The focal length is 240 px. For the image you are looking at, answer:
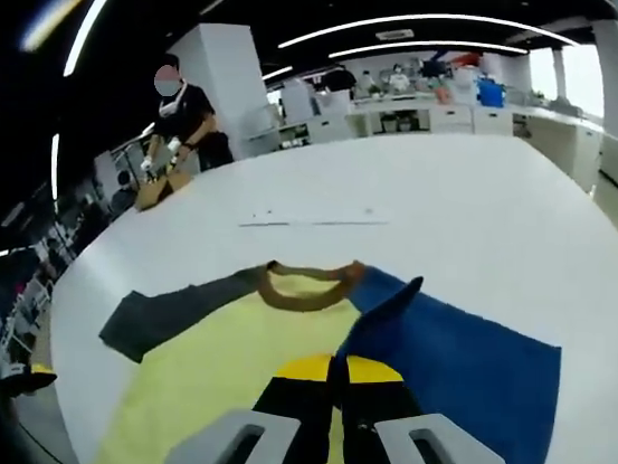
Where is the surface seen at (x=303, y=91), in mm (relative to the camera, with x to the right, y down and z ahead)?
(-88, -1403, 2065)

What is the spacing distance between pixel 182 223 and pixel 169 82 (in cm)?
115.8

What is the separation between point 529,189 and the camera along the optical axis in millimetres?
304

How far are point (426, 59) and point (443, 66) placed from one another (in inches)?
20.97

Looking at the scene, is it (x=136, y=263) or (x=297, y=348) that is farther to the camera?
(x=136, y=263)

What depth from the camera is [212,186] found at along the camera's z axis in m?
0.886

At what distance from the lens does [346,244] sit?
321 millimetres

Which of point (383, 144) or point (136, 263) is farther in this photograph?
point (383, 144)

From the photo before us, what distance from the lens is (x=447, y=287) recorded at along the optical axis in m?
0.208

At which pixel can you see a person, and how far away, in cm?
(182, 125), 121.7 cm

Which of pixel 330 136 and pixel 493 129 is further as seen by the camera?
pixel 330 136

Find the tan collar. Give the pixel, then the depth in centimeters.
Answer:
(306,282), 27.1 centimeters

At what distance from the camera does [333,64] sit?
515.5 centimetres

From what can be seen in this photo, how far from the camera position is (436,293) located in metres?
0.208

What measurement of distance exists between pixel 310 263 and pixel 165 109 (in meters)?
1.478

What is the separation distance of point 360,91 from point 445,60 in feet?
8.156

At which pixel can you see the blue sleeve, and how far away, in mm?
[457,349], 148 mm

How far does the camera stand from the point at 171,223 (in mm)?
668

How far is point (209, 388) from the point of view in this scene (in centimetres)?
18.0

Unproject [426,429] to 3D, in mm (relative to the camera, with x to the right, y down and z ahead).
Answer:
(33, 58, 45)
